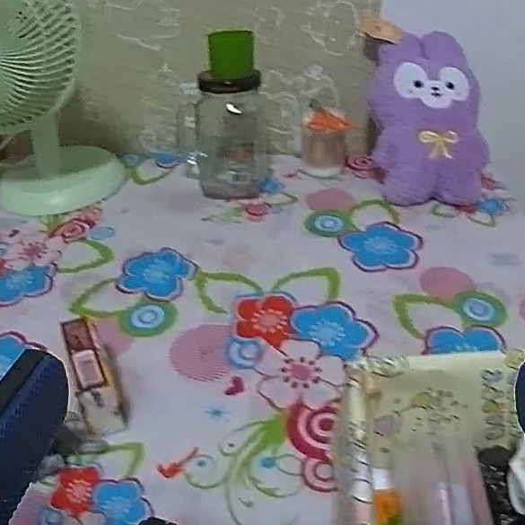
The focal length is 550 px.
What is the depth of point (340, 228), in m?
0.569
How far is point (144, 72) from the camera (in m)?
0.708
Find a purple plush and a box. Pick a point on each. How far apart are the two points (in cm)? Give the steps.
Purple plush: pixel (431, 149), depth ~ 59.5 cm
Box: pixel (97, 397), depth ~ 31.0 cm
Gap across the image ~ 32.6 cm
Depth gap = 59.5 - 31.0 = 28.5 cm
Distance = sqrt(gap across the image**2 + depth gap**2) = sqrt(32.6**2 + 28.5**2) = 43.3 cm
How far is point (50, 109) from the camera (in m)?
0.537
